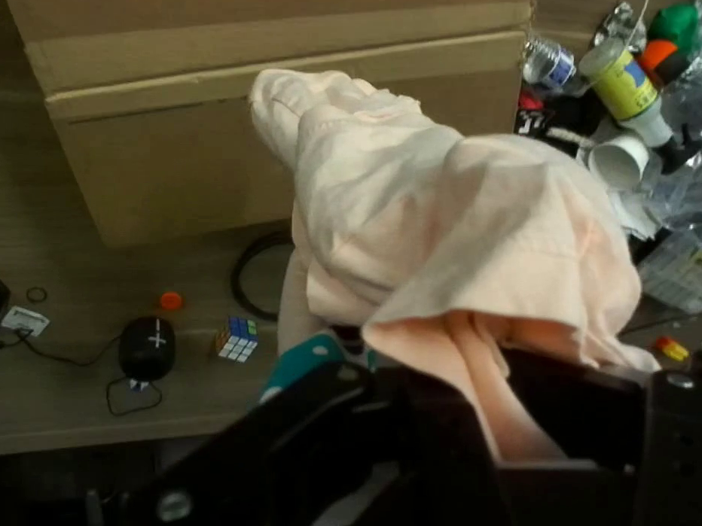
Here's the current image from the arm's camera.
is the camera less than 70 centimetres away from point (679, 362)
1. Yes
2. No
2.
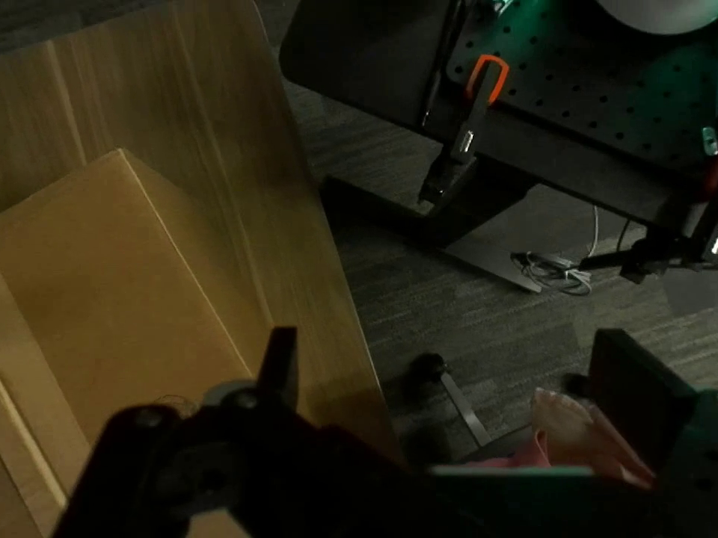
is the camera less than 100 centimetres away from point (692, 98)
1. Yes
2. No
1.
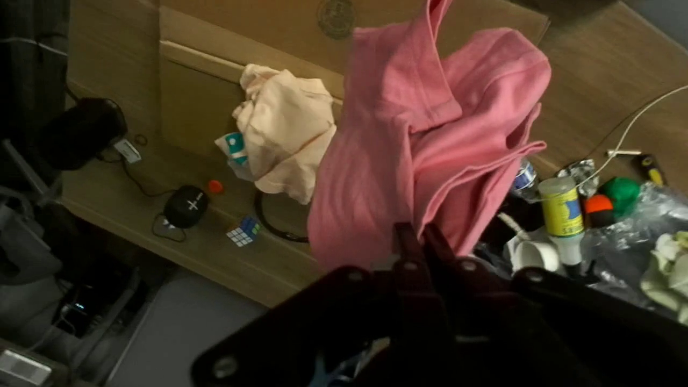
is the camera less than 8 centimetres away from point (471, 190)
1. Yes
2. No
2.
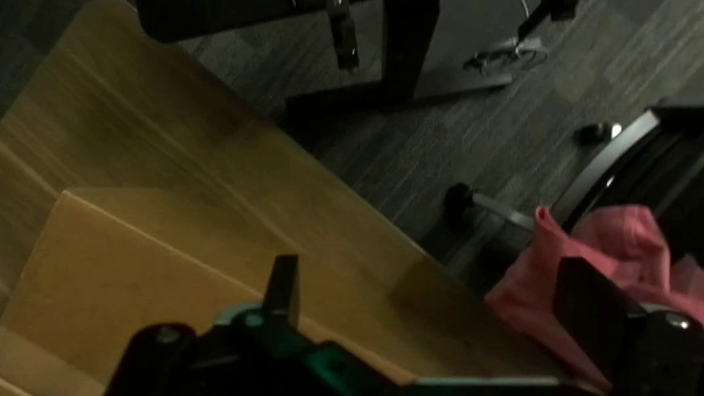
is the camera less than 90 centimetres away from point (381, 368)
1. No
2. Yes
2.
